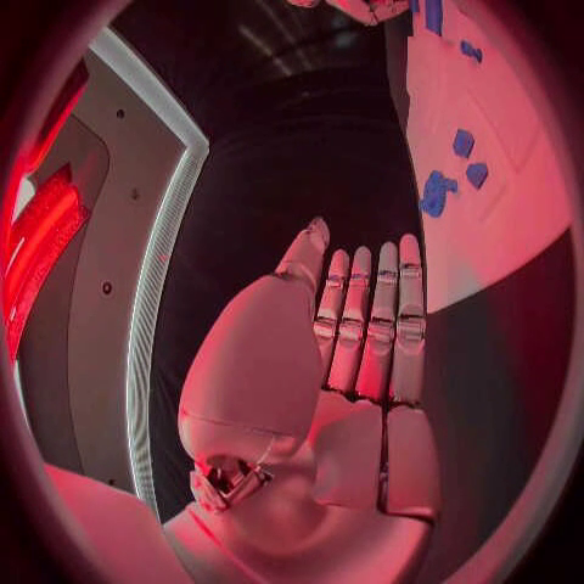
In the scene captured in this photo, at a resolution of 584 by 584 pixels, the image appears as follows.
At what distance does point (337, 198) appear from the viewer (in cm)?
70.8

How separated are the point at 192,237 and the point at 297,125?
99.2 cm

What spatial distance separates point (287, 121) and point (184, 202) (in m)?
1.067

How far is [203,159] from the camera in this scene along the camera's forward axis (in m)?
1.361

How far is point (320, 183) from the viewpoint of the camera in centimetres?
76.1

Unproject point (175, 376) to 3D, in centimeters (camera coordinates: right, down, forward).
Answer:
(-78.7, 45.9, 88.5)

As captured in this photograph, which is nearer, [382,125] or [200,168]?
[382,125]

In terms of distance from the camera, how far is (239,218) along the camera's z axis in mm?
916

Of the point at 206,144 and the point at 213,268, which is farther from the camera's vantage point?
the point at 206,144

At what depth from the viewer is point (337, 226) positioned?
0.680 metres

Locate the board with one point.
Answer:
[511, 207]

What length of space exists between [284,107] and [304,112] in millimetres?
228

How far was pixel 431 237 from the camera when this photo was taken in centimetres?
21.2

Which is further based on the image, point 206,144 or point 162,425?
point 206,144

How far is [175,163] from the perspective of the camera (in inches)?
46.47

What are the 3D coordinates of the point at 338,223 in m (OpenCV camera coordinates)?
(0.196, -0.236, 0.682)

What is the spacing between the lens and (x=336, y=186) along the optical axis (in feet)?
2.377

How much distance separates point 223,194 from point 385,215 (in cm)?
102.9
